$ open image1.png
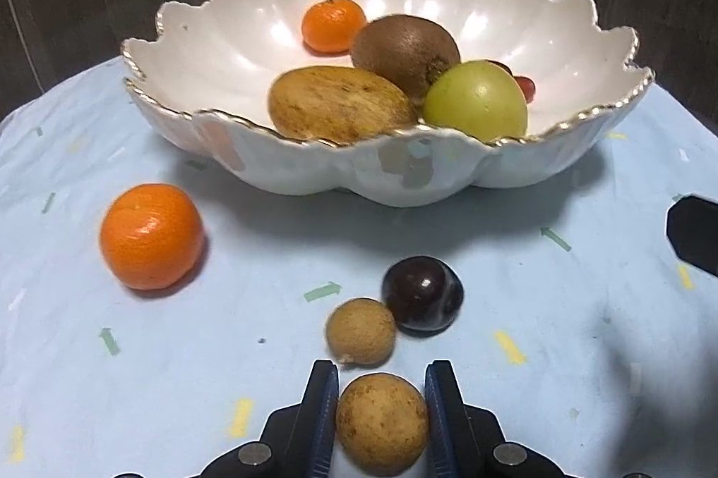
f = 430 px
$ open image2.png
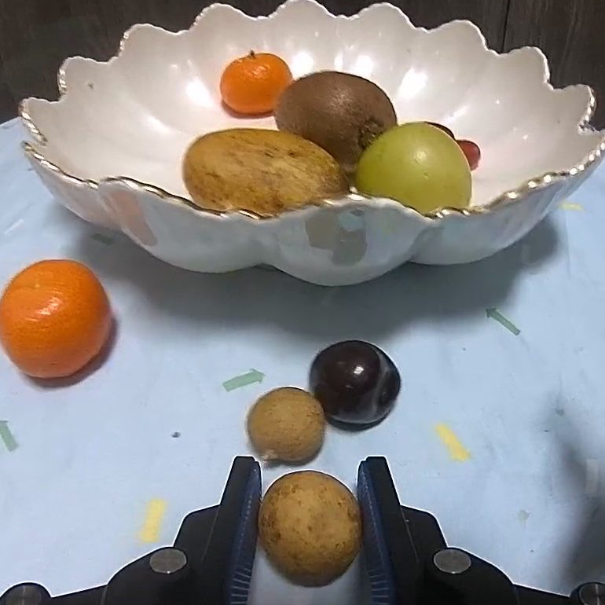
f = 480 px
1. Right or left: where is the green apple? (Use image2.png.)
right
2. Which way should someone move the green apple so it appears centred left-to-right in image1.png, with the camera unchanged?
left
